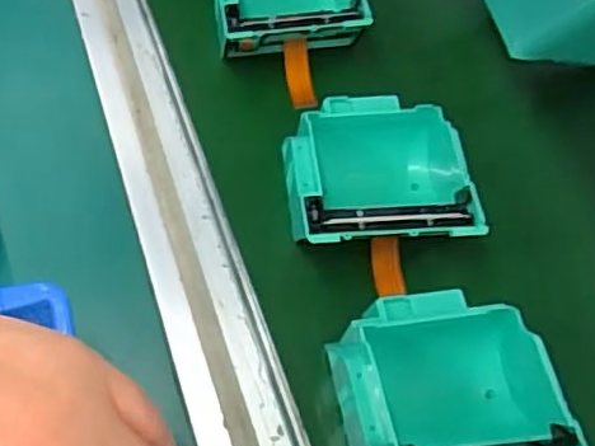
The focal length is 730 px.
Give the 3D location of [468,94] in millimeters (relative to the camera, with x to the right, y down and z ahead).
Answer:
(84, -67, 396)

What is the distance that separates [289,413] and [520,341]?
0.310 ft

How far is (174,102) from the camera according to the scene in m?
0.375

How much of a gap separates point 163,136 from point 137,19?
0.083 m

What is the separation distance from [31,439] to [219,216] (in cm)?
17.0

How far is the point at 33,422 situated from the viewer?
0.202 metres

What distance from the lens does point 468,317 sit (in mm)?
310

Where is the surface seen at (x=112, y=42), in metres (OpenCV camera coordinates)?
(-0.102, -0.101, 0.386)

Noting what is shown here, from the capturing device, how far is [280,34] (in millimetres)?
369

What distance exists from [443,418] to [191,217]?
0.135 m

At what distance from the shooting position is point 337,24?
0.370m

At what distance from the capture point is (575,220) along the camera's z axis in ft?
1.234

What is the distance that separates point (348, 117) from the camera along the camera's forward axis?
350mm

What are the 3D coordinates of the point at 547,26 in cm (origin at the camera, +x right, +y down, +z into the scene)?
(11.6, -9.6, 37.6)

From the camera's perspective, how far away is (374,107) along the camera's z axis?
351 millimetres

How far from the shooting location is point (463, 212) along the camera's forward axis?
324mm

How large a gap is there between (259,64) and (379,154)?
91mm
